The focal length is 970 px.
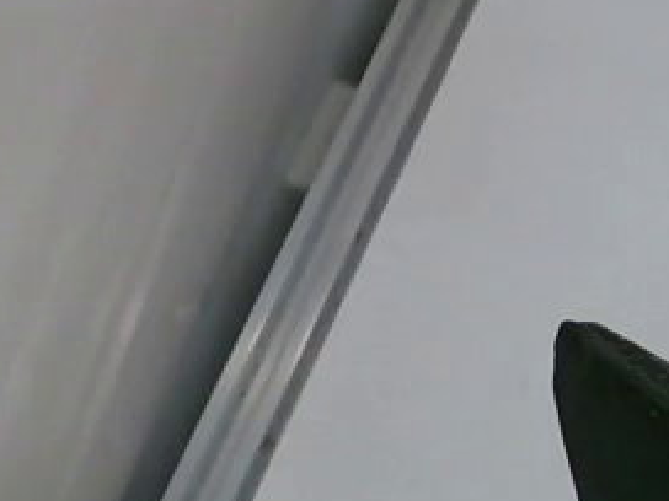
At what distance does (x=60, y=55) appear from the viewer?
0.39 m

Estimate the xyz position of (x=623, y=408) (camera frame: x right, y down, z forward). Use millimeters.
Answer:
(36, 20, 120)

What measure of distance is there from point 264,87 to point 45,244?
0.676ft

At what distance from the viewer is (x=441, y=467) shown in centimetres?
46.2

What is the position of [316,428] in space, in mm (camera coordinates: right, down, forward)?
(-10, 89, 484)

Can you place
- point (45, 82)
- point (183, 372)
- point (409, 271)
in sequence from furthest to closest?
1. point (183, 372)
2. point (409, 271)
3. point (45, 82)

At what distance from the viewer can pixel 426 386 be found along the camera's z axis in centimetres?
47.7

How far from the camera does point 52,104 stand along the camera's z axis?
39.1 centimetres

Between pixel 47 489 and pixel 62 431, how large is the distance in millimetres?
31

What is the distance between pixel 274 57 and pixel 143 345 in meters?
0.19

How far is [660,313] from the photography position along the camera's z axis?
464 millimetres

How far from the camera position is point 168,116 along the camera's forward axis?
1.582 feet

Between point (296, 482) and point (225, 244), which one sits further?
point (225, 244)

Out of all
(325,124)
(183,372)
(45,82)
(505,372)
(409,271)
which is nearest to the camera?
(45,82)

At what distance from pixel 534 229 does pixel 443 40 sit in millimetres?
129

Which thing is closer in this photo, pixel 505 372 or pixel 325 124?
pixel 505 372

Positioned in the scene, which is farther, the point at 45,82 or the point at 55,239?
the point at 55,239

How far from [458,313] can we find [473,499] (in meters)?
0.09

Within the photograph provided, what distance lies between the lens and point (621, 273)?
1.558 feet

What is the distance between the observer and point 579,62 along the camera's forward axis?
1.710ft

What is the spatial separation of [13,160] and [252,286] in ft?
0.76

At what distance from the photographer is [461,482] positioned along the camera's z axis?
458mm

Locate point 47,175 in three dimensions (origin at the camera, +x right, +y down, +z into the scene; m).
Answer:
(-0.122, -0.032, 0.403)
